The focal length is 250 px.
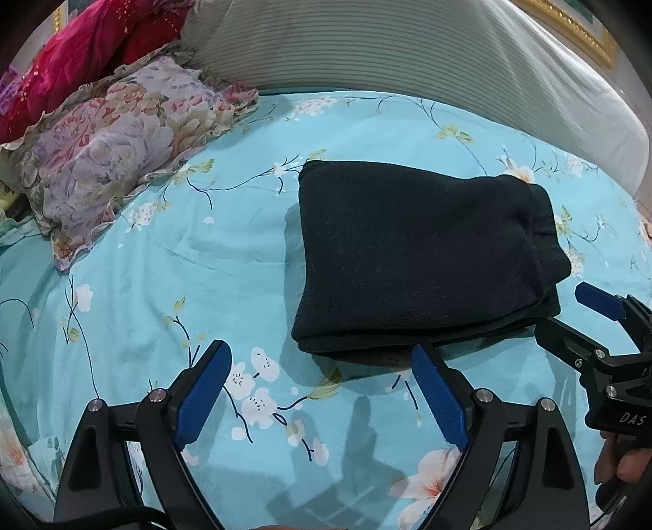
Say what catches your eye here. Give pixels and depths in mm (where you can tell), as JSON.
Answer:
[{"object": "red quilt", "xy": [82, 60]}, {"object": "striped padded headboard", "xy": [407, 49]}, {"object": "floral pillow", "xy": [117, 162]}, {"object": "turquoise floral bedsheet", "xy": [163, 285], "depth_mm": 211}]

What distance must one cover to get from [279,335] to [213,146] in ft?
1.065

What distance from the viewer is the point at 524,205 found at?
159 millimetres

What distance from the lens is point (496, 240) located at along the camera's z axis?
159 mm

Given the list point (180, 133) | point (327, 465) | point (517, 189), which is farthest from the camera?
point (180, 133)

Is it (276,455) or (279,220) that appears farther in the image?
(279,220)

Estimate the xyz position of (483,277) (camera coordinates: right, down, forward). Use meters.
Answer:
(0.115, 0.004, 0.152)

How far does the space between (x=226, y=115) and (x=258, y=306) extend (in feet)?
1.236

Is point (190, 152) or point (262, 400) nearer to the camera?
point (262, 400)

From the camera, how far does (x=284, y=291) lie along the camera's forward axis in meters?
0.210

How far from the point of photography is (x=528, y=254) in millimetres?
153

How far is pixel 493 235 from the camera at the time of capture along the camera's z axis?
0.161m

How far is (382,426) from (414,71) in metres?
0.499

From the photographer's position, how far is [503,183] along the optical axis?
17.0cm

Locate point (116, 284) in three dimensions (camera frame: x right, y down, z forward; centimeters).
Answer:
(-22.3, 1.4, 20.4)

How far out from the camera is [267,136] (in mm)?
340

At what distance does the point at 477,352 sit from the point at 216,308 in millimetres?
227

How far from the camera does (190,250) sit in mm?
235
